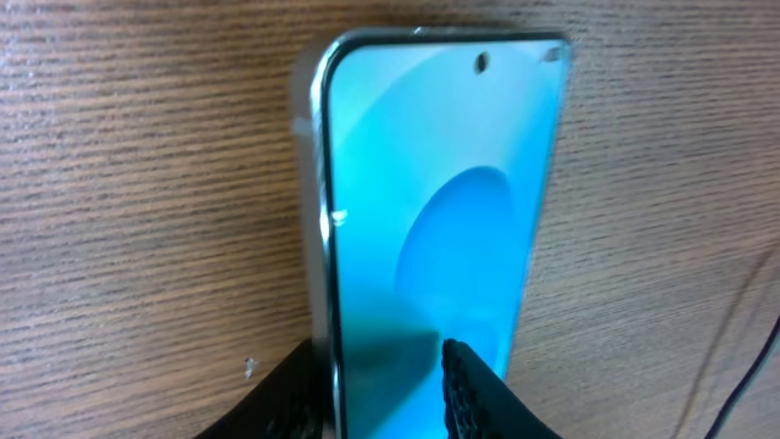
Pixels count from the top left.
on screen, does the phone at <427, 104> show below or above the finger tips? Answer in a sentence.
In the camera image, the phone at <427, 104> is above the finger tips.
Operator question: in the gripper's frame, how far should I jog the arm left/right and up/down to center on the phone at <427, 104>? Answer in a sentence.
The sideways and vertical offset from the gripper's axis to the phone at <427, 104> is 8 millimetres right and 59 millimetres up.
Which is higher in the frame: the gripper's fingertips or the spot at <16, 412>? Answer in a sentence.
In the frame, the gripper's fingertips appear higher than the spot at <16, 412>.
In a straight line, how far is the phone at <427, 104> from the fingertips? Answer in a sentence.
Distance from the claw tips to the phone at <427, 104> is estimated at 60 millimetres.
